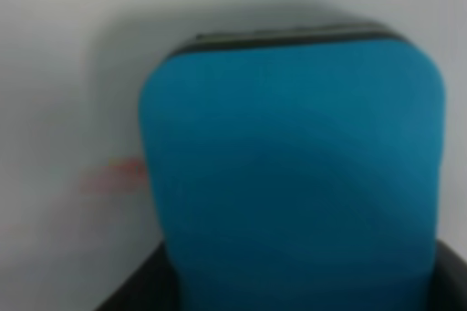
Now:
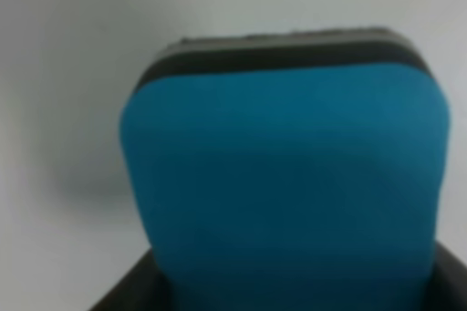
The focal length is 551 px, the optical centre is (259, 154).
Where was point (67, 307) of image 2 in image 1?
out of view
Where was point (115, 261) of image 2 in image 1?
out of view
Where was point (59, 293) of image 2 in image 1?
out of view
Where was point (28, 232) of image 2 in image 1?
out of view
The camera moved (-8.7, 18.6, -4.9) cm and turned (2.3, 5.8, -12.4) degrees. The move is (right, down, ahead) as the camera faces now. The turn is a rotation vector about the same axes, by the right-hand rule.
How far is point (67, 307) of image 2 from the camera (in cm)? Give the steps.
Same point in image 1: out of view, so can't triangulate
Depth by eye ≈ 21.1 cm
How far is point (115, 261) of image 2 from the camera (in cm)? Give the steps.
Same point in image 1: out of view, so can't triangulate
Depth by eye ≈ 20.5 cm
